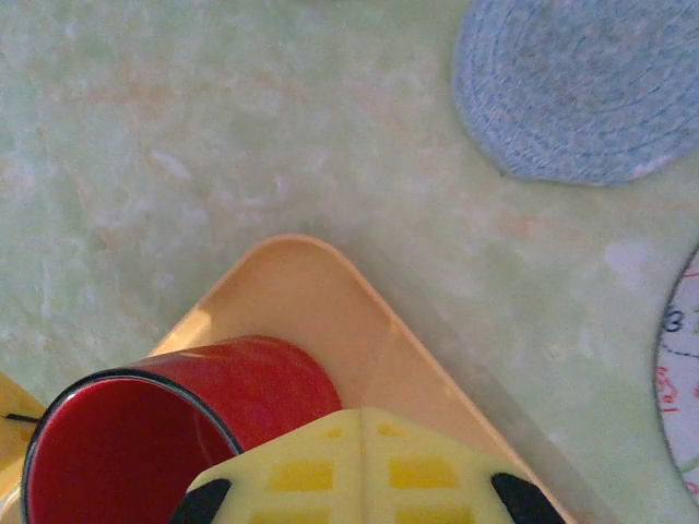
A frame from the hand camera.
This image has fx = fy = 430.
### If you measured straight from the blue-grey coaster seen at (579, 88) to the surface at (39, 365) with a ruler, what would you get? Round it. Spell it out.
Thirty-two centimetres.

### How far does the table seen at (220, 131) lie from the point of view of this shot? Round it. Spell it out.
Twenty-two centimetres.

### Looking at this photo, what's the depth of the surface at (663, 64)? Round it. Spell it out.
Sixteen centimetres.

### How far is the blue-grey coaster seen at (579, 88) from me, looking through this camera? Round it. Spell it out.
Sixteen centimetres.

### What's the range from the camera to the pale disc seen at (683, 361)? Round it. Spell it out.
Sixteen centimetres.

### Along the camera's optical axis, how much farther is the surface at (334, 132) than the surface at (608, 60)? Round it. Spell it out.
Four centimetres.

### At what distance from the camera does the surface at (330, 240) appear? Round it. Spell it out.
Twenty centimetres.

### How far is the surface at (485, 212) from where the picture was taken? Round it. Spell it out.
Eighteen centimetres.

